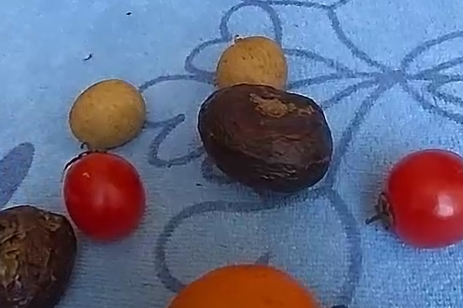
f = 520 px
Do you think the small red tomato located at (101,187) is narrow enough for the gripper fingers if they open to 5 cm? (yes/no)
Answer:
Yes.
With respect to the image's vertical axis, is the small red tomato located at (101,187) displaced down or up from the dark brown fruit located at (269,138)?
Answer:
down
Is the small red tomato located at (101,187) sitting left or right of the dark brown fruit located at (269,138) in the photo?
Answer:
left
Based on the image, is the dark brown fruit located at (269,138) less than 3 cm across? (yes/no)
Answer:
No.
